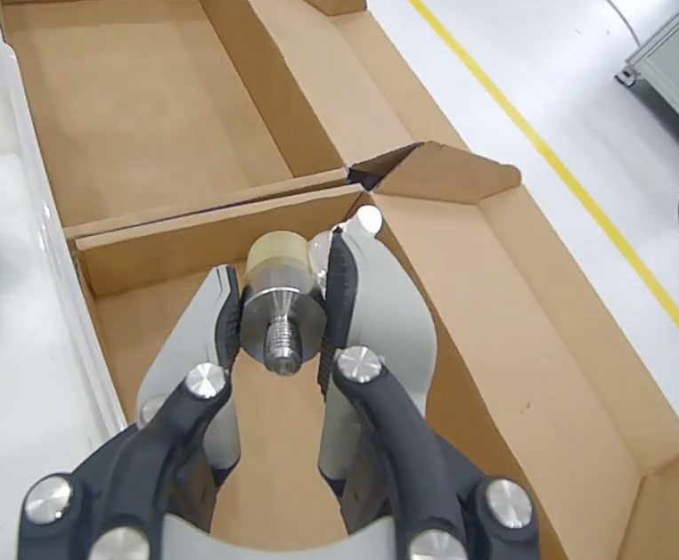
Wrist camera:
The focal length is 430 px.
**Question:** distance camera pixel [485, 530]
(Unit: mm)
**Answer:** 69 mm

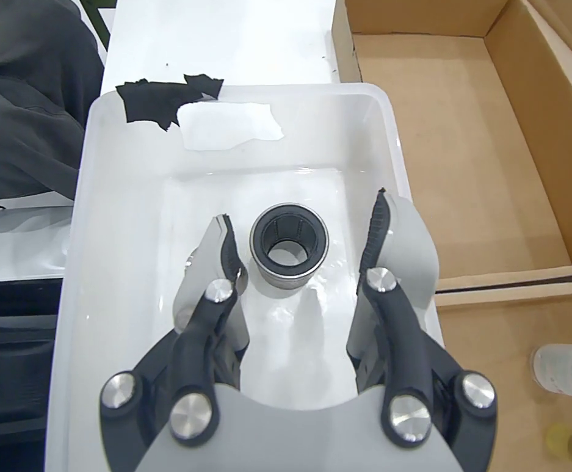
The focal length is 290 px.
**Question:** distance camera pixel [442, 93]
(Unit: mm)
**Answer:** 309 mm

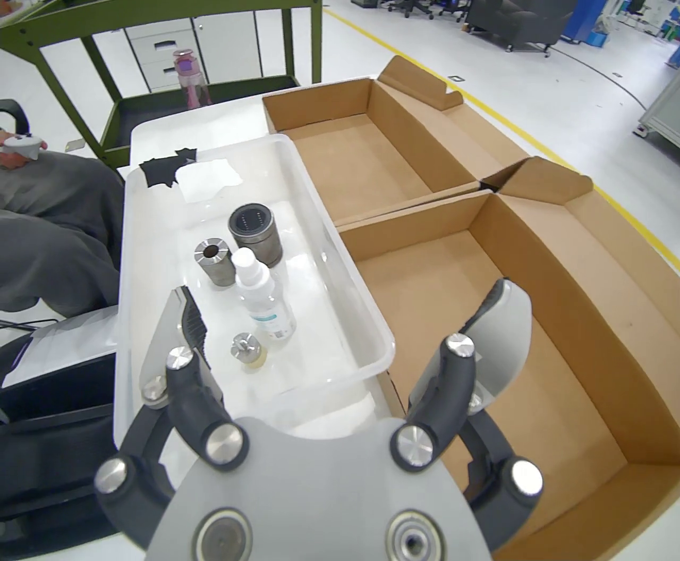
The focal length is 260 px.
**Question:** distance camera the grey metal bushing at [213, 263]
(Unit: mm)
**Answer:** 281 mm

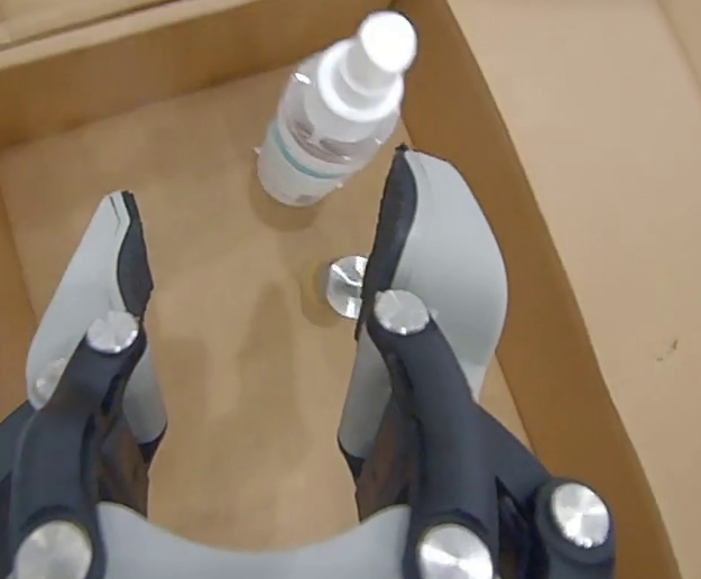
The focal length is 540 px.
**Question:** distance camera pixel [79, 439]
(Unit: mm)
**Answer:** 72 mm

